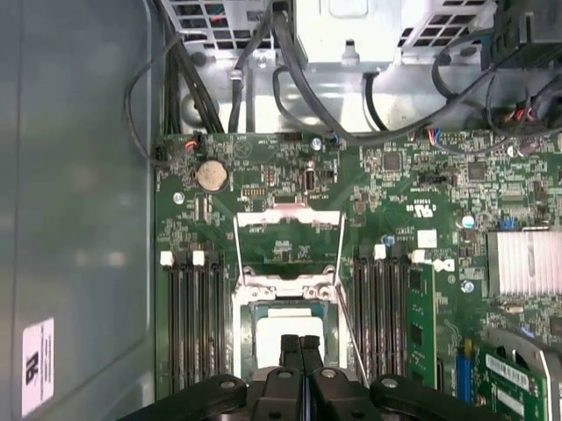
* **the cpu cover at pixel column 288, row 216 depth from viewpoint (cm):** 23.5
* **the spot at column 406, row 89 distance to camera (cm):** 25.5
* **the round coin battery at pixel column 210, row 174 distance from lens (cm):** 23.2
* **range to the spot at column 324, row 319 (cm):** 22.8
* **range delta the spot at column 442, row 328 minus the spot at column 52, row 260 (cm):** 10.0
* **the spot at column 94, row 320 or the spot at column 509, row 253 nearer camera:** spot at column 94, row 320
